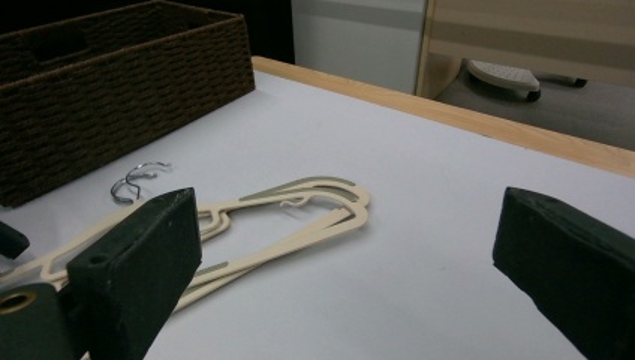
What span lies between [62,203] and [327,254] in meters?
0.312

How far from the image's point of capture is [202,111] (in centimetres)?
49.5

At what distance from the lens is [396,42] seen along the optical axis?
4.809ft

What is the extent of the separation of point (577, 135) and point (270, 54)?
1431 mm

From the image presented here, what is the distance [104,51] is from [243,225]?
496 millimetres

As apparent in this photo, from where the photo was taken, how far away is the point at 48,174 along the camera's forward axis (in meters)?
0.373

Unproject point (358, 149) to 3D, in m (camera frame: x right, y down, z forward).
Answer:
(0.053, -0.038, 0.412)

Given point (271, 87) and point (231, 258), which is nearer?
point (231, 258)

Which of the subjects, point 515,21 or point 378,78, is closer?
point 515,21

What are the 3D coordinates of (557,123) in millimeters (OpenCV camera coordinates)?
(1118, -259, 1498)

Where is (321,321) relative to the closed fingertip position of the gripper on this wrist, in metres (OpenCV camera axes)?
(-0.006, 0.101, 0.133)

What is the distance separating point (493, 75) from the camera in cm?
167.8

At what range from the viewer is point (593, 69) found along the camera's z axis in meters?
1.126

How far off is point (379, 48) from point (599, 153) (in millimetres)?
1253

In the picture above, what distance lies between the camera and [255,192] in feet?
1.188

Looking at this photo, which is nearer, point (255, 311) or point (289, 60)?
point (255, 311)

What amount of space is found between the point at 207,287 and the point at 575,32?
4.637 feet

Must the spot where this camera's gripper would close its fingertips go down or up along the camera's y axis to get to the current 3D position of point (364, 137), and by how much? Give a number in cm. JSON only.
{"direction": "up", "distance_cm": 6.3}

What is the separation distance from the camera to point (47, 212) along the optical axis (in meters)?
0.358

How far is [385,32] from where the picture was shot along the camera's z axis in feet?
4.792

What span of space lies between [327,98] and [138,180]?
299mm

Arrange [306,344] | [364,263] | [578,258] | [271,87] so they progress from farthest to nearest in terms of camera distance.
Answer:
[271,87] → [364,263] → [306,344] → [578,258]

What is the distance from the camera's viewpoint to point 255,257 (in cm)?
28.8

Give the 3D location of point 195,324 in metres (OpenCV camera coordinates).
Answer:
(-0.093, 0.111, 0.248)

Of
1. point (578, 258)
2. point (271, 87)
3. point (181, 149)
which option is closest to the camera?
point (578, 258)

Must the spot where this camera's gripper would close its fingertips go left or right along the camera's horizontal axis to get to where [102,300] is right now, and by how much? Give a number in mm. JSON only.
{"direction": "left", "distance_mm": 48}

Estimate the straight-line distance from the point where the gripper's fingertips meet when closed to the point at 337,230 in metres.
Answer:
0.197
